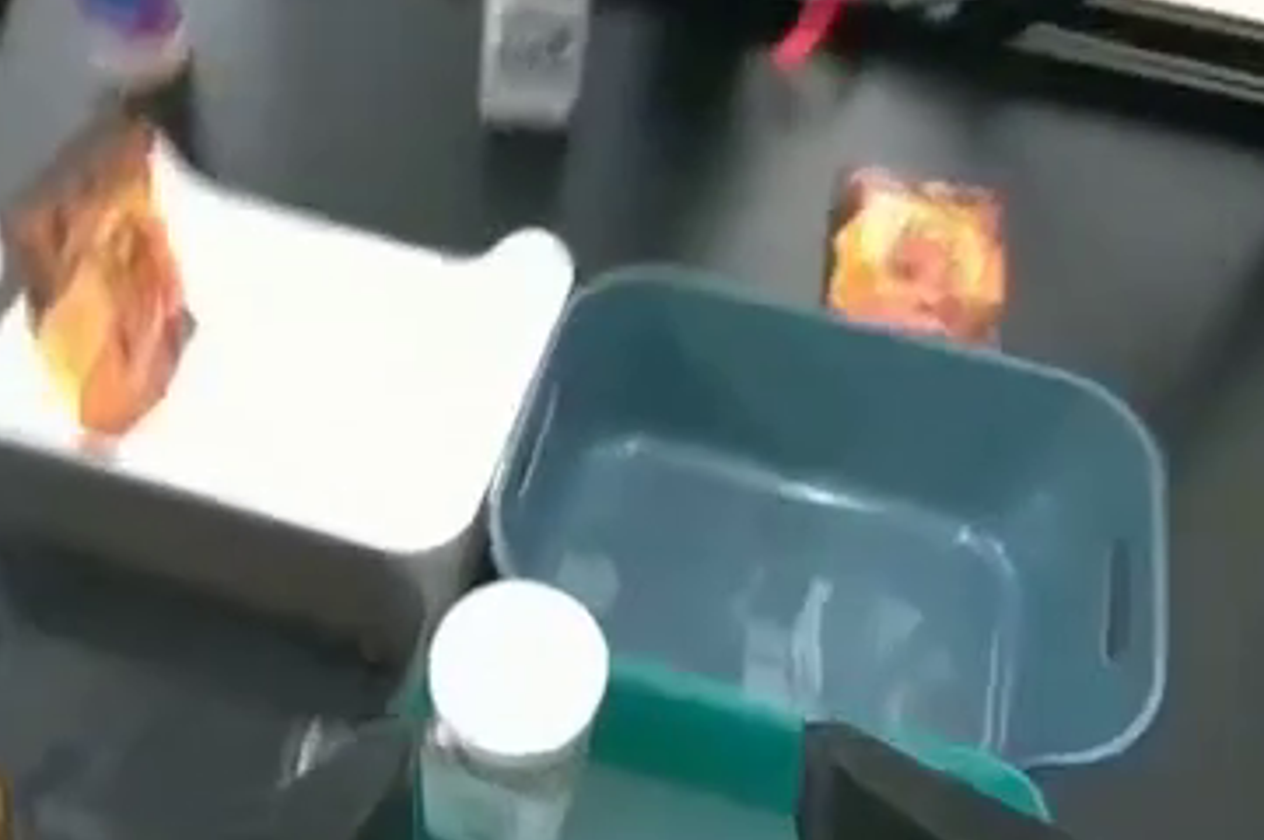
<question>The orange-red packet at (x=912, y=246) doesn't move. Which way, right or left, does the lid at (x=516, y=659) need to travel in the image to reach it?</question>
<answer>right</answer>
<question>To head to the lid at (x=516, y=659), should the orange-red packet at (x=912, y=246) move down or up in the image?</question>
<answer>down</answer>
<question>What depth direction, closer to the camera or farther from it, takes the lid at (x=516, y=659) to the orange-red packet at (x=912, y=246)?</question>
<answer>farther</answer>
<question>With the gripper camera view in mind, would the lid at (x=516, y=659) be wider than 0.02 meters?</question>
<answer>yes</answer>
